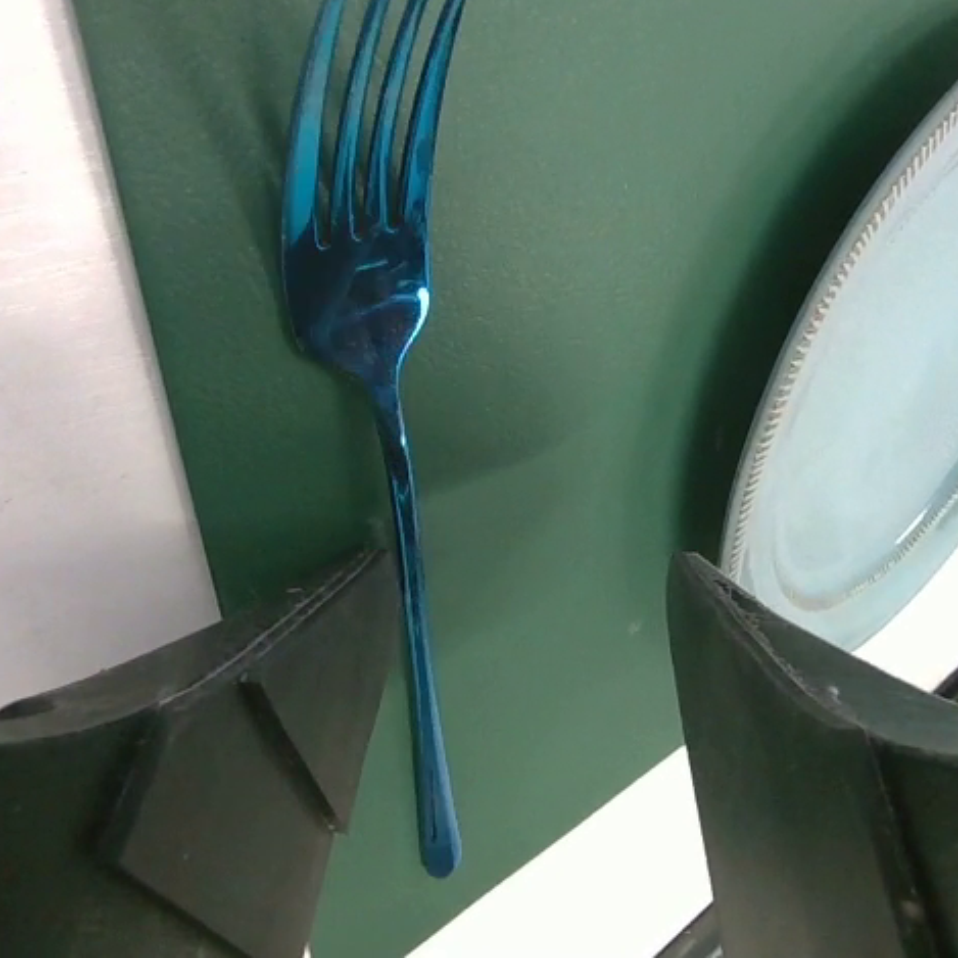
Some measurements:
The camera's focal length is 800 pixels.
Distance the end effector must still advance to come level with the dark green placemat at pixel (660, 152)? 59 mm.
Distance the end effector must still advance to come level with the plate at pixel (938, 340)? 114 mm.
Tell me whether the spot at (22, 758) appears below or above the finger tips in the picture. Below.
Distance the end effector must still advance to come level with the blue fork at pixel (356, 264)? 15 mm.
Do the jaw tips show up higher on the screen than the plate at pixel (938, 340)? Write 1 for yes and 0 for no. 0.
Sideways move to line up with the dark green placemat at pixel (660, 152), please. Right by 27 mm.
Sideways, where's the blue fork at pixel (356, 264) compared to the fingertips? Left by 22 mm.
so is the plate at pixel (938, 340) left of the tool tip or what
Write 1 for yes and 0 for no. 0
